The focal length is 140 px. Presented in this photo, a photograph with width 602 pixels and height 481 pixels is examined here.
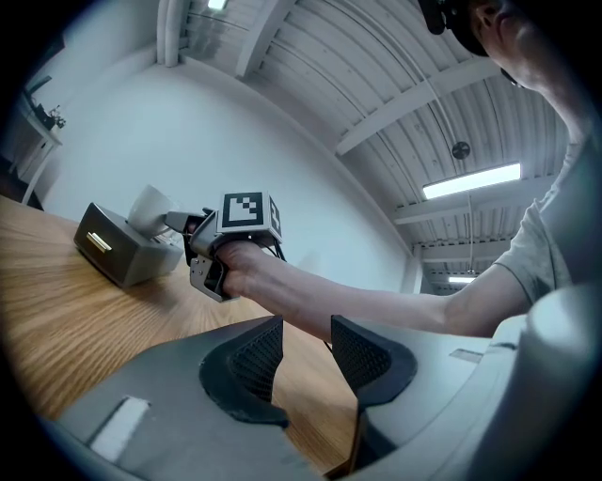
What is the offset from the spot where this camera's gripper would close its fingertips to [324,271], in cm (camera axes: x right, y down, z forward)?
(12.4, 13.1, 71.3)

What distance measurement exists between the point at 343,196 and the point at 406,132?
4.346ft

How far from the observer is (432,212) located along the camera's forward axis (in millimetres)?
1955

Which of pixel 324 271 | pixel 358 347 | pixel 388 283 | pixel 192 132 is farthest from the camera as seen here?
pixel 388 283

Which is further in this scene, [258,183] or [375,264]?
[375,264]

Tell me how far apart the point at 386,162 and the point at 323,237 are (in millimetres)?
1650

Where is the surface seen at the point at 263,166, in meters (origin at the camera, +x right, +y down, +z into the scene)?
(-0.405, -0.776, 1.356)

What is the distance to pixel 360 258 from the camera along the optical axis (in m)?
2.03

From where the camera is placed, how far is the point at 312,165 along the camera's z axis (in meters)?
1.68

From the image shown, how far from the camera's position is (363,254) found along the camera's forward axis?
2.06 meters

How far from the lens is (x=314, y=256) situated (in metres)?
0.83

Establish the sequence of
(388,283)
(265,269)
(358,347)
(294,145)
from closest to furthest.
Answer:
(358,347), (265,269), (294,145), (388,283)

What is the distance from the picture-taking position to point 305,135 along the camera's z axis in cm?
164.4

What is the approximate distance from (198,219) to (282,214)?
1288 mm

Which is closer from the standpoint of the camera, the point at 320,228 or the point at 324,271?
the point at 324,271

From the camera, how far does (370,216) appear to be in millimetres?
2208

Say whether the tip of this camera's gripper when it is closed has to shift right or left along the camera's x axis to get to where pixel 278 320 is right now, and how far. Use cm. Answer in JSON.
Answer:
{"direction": "left", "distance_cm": 2.5}

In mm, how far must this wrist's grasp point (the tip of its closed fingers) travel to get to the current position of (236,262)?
110

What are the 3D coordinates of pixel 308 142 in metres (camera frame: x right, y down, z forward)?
(0.070, -1.316, 1.667)

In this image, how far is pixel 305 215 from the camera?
5.174 ft

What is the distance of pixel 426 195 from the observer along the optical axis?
153.6 centimetres

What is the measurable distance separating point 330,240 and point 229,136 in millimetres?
1633

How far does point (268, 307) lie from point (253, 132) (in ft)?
5.88

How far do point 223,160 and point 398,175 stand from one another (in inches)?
100.12

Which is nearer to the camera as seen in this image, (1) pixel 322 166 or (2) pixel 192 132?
(2) pixel 192 132

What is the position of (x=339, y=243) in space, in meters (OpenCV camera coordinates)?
(0.473, 0.038, 1.816)

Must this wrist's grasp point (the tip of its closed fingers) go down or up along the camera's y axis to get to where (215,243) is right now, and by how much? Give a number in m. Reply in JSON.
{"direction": "up", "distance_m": 0.050}
